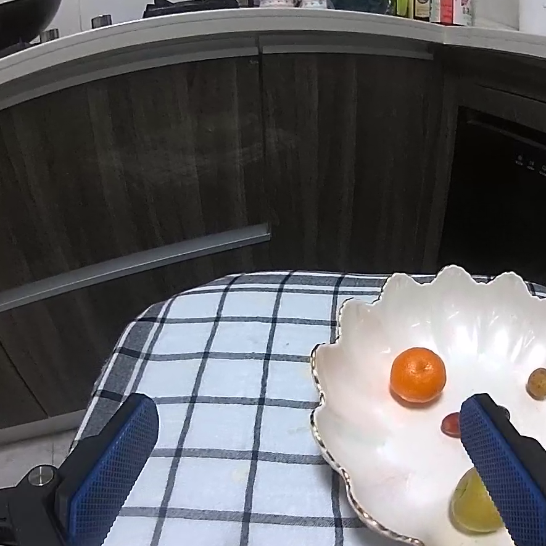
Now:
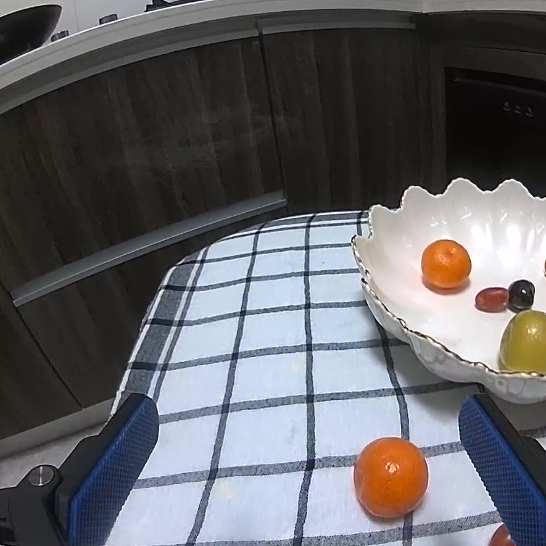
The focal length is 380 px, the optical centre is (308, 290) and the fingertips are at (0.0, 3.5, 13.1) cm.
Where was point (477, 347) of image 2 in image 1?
[431, 483]
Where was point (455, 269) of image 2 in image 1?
[425, 386]
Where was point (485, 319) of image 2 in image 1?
[448, 446]
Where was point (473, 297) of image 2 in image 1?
[440, 417]
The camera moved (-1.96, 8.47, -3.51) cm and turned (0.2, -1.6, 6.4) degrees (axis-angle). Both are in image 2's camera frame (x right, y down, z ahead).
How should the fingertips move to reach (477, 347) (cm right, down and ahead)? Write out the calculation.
Same point in image 1: (431, 483)
Lens distortion: too large to triangulate
Estimated depth ≈ 27.3 cm
Right of the camera ≈ 13.1 cm
Down from the camera ≈ 4.4 cm
From the fingertips = (right, down, depth) − fingertips = (13.1, 4.4, 27.3) − (0.0, 3.5, 13.1) = (13.1, 0.9, 14.2) cm
Is that point where the fingertips would close? no
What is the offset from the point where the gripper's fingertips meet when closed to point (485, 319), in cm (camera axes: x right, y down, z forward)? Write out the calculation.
Same point in image 1: (448, 446)
Lens distortion: too large to triangulate
Estimated depth ≈ 29.6 cm
Right of the camera ≈ 14.9 cm
Down from the camera ≈ 2.4 cm
From the fingertips = (right, down, depth) − fingertips = (14.9, 2.4, 29.6) − (0.0, 3.5, 13.1) = (14.9, -1.1, 16.5) cm
Is that point where the fingertips would close? no
